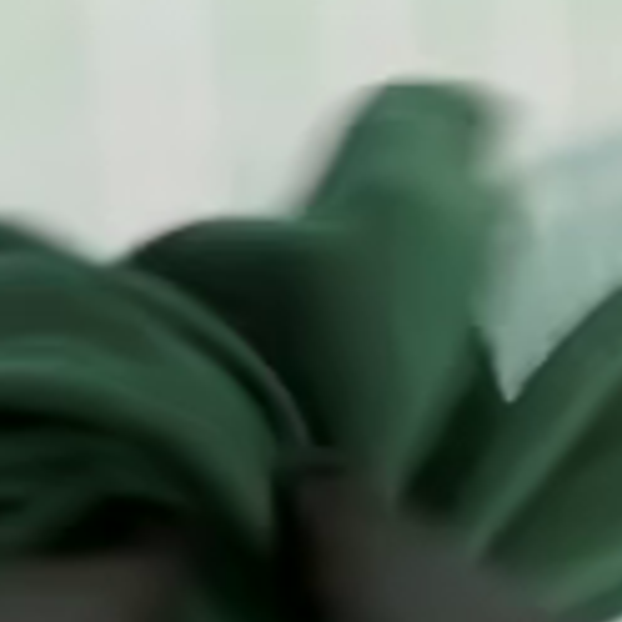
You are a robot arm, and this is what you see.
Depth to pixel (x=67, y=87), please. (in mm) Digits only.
303
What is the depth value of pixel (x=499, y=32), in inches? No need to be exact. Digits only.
16
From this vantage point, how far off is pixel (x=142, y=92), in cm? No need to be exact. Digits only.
32
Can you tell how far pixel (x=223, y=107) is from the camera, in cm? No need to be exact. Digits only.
33
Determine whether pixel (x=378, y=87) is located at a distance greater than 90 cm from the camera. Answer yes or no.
no
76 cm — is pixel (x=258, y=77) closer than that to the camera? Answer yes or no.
yes
